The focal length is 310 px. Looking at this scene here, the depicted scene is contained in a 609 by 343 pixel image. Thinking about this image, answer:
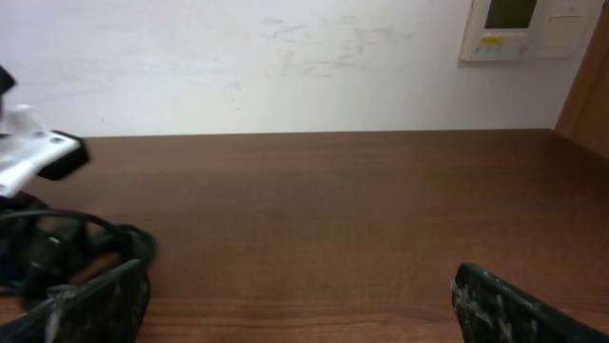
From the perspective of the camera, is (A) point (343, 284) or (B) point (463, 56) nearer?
(A) point (343, 284)

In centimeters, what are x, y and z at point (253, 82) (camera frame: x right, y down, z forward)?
(-9.0, -16.2, 57.3)

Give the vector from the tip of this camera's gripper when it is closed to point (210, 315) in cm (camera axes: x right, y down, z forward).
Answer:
(-8.1, 9.4, 17.8)

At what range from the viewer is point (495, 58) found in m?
0.563

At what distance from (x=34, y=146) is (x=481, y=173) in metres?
0.562

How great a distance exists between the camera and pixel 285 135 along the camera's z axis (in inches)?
24.13

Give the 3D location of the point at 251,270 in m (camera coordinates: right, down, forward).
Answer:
(-0.052, 0.103, 0.318)

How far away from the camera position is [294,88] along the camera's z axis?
58.3cm

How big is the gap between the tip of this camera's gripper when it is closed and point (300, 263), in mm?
240

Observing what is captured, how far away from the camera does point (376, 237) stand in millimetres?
360

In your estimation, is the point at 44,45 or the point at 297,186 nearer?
the point at 297,186

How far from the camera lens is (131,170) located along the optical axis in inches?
19.53

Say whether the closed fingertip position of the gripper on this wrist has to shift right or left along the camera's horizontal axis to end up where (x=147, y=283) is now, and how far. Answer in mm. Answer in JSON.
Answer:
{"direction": "left", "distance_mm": 48}

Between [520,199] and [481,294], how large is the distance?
1.421 feet

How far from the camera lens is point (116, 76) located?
0.554 m

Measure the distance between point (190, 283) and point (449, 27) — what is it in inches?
22.50

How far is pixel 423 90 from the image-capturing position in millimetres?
598

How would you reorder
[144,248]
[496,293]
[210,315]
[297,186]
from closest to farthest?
[496,293] < [210,315] < [144,248] < [297,186]

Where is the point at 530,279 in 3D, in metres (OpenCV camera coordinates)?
(0.229, 0.110, 0.308)

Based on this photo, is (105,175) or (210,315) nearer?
(210,315)

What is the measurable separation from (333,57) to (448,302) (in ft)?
1.422

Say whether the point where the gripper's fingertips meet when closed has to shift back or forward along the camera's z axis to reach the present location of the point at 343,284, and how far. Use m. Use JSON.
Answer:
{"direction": "forward", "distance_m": 0.208}

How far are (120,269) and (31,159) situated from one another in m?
0.237

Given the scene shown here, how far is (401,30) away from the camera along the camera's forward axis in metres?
0.542

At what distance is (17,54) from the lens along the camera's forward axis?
1.732ft

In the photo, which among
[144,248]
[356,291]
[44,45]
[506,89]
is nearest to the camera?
[356,291]

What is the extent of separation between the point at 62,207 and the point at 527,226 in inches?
23.71
